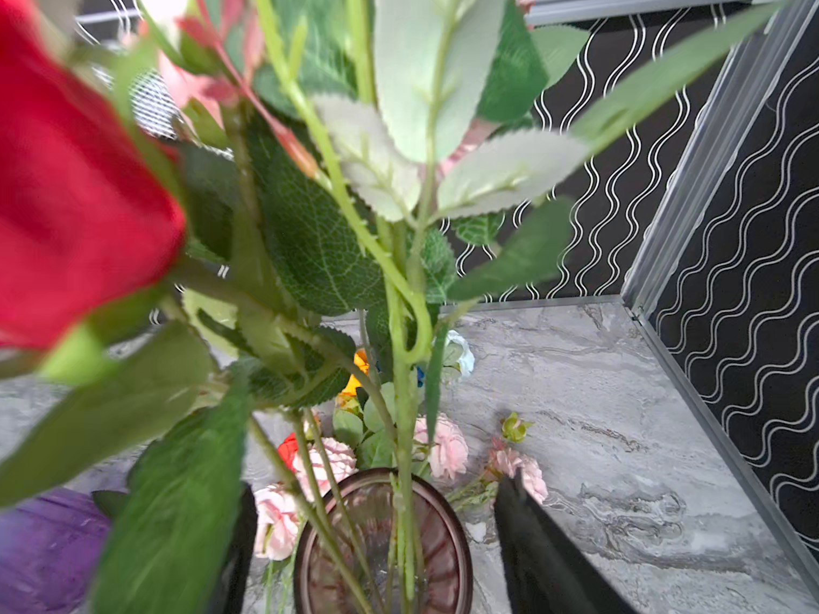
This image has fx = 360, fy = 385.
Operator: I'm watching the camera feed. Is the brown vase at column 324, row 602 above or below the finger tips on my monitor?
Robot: below
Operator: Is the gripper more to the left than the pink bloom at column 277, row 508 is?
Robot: no
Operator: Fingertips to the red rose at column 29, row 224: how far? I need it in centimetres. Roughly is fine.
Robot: approximately 9cm
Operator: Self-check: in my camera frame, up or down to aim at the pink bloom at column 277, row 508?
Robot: down
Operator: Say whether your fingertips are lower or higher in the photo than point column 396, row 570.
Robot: higher
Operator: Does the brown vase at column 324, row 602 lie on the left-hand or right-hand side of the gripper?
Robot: left
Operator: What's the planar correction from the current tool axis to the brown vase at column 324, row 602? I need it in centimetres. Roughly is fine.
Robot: 3cm left / 14cm down
